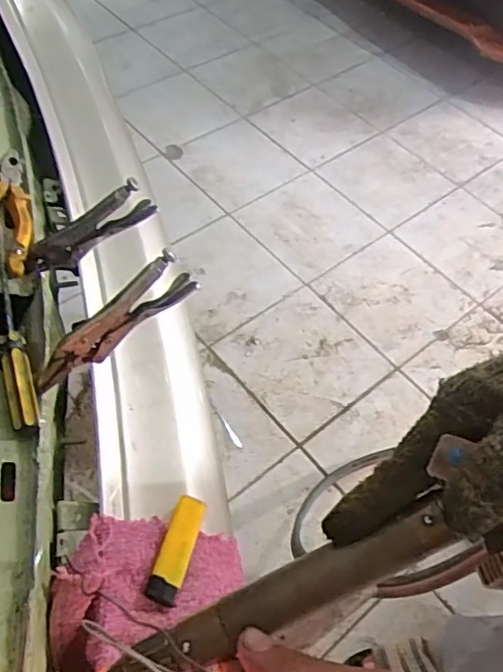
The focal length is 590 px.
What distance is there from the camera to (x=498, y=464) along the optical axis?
0.244 m

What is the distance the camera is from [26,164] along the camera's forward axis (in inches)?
25.02

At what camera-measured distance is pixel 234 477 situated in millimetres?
1193

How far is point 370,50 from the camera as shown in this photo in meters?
2.404

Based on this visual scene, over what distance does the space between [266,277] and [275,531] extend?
0.669m

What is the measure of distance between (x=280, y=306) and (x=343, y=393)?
0.280 meters

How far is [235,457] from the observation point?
1.224m

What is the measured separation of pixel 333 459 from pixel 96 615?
2.884 feet

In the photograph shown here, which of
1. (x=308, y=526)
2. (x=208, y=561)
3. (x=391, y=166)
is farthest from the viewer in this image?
(x=391, y=166)

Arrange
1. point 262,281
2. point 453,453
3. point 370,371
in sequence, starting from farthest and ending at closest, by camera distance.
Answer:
point 262,281
point 370,371
point 453,453

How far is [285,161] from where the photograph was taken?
189.5 cm

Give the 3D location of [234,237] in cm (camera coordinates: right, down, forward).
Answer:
(-4.8, -27.7, 166.0)

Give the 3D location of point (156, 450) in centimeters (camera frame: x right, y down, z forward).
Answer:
(-8.1, 9.7, 50.3)

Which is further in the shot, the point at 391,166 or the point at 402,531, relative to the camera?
the point at 391,166

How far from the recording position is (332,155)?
191.9 centimetres

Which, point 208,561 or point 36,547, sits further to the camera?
point 208,561

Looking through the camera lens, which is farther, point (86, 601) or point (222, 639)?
point (86, 601)

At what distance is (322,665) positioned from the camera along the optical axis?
0.256 metres

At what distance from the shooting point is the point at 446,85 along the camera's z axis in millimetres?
2235

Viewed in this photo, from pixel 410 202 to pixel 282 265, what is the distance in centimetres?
48.5

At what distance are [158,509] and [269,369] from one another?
89.6 cm

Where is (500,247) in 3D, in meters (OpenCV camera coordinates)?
(0.693, -0.246, 1.657)

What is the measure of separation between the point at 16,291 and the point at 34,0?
22.10 inches
